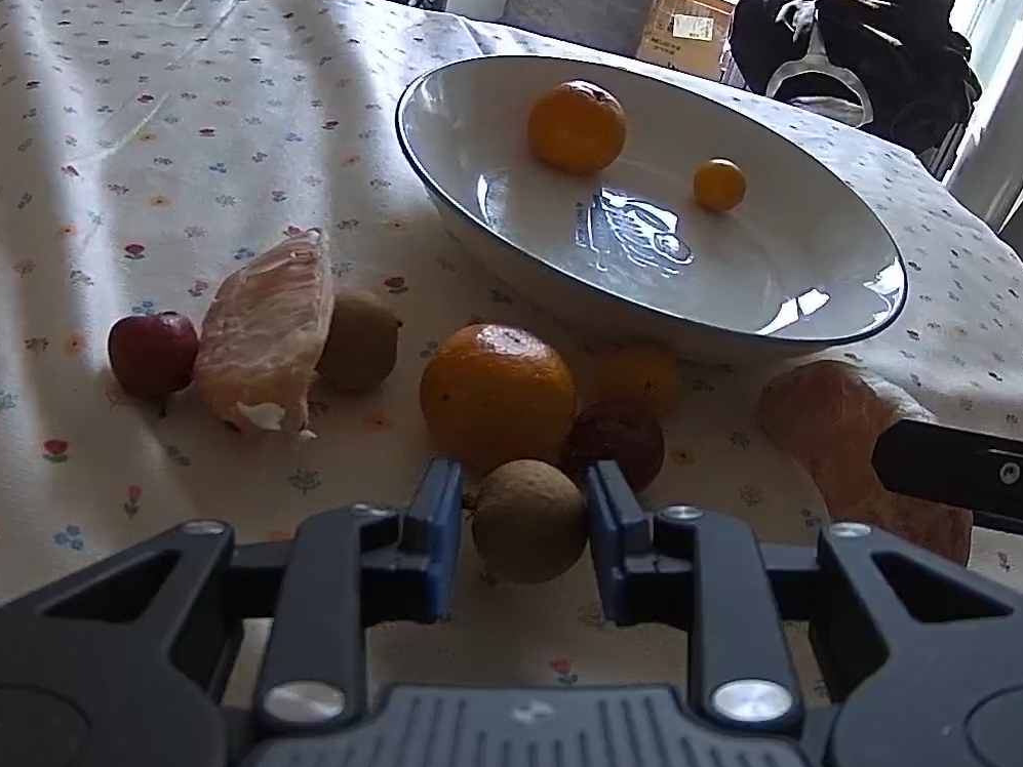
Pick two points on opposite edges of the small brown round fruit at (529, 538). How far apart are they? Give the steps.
True size ~ 2.3 cm
Opposite edges: (529, 460), (529, 584)
Apparent size = 584 - 460 = 124 px
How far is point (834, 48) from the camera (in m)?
1.121
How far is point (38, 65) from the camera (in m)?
0.282
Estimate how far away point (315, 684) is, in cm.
6.1
